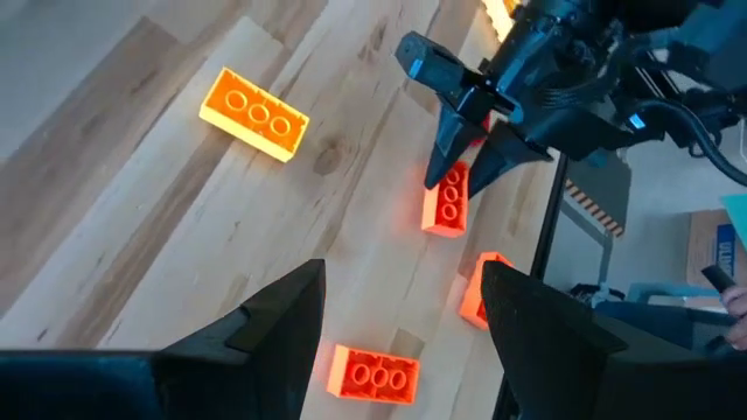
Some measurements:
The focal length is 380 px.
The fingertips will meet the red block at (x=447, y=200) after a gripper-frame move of 2 inches to the right, 2 inches down and 8 inches forward.
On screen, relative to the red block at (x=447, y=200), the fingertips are lower.
